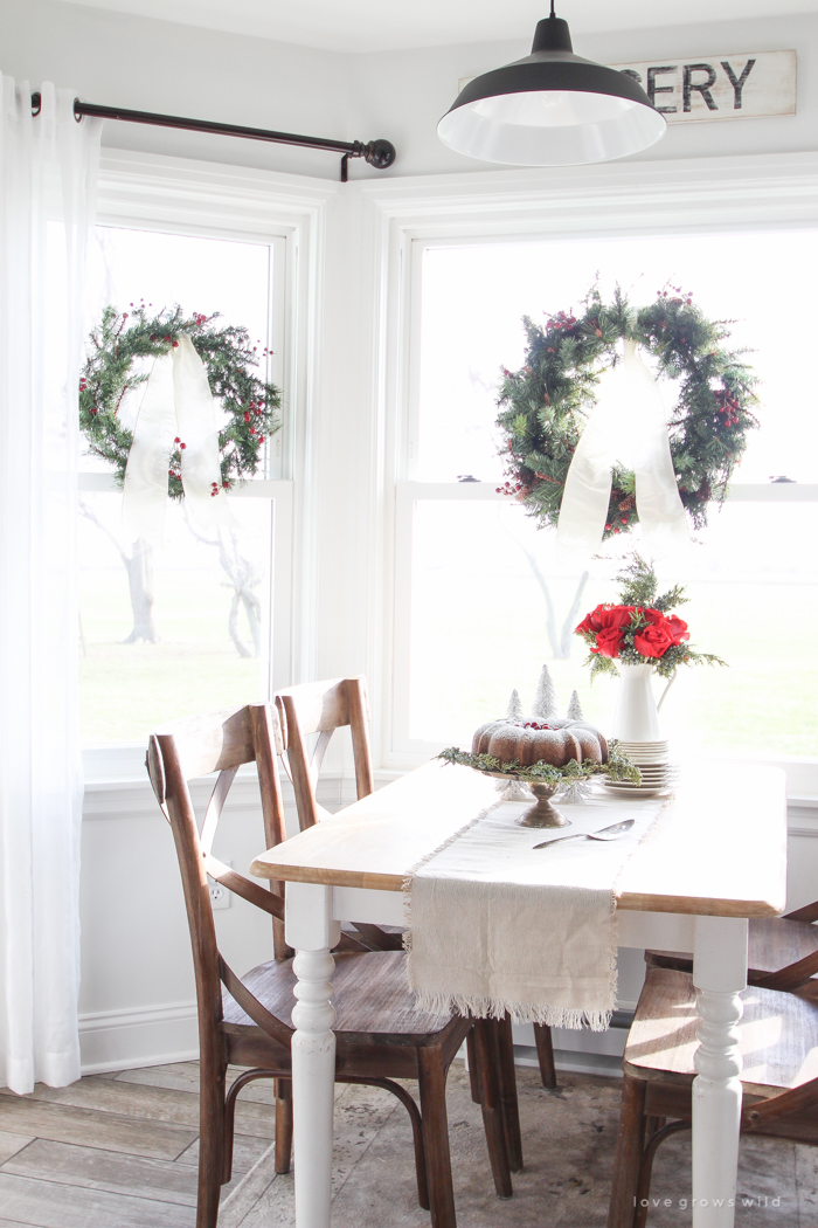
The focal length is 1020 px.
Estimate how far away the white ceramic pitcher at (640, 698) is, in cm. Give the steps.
Opposite edges: (638, 664), (638, 741)
Real size ~ 16.6 cm
Apparent size = 741 - 664 = 77 px
Depth = focal length * real size / apparent size = 1020 * 16.6 / 77 = 219.9 cm
